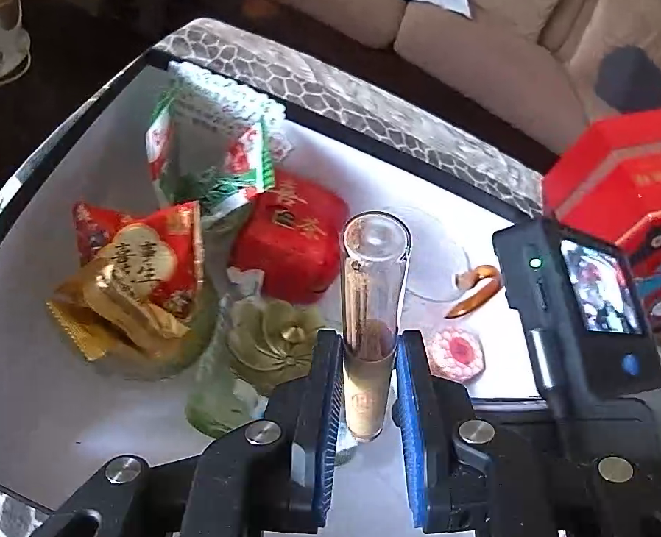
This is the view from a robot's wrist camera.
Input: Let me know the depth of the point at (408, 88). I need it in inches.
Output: 42.1
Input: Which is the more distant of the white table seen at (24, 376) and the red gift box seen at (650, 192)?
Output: red gift box
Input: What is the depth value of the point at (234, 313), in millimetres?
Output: 295
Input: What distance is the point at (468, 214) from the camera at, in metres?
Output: 0.358
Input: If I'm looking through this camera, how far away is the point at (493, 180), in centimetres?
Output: 61.1
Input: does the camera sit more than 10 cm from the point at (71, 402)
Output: yes
